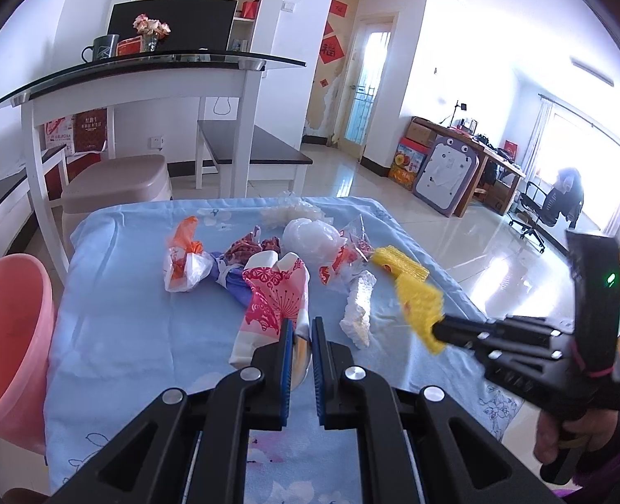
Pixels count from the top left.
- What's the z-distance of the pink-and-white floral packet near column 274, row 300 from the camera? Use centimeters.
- That's 14.6 cm.
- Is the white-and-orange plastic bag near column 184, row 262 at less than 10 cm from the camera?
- no
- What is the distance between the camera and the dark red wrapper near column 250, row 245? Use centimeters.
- About 25.2 cm from the camera.
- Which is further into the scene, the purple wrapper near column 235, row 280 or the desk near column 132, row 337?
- the purple wrapper
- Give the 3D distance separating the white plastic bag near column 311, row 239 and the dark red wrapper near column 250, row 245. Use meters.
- Best guess: 0.065 m.
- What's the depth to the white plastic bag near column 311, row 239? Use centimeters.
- Around 27.0 cm.
